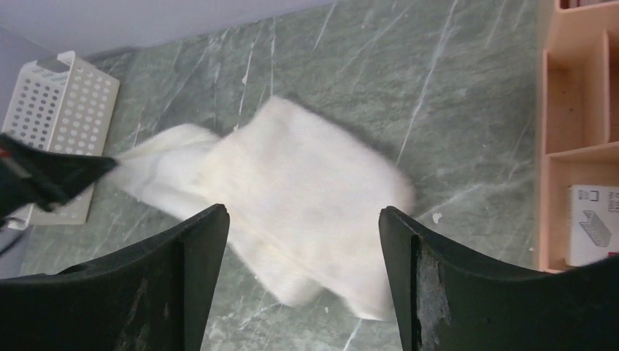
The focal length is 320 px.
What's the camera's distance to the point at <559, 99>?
24.3 cm
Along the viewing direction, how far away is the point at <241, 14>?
45.1 cm
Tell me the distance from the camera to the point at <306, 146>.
34.2 cm
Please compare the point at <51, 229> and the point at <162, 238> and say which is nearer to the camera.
The point at <162, 238>
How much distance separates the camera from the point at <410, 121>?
31.6 cm
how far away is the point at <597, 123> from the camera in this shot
20.7 cm
